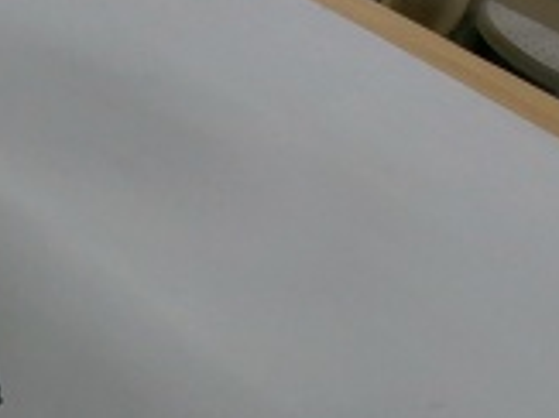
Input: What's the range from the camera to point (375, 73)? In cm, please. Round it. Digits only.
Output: 42
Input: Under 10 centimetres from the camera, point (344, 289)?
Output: Nope.
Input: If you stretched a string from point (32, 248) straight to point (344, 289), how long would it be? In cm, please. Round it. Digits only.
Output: 11
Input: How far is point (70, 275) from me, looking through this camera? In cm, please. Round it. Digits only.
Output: 25
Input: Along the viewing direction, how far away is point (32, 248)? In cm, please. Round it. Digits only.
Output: 25
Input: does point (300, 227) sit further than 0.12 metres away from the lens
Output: Yep.
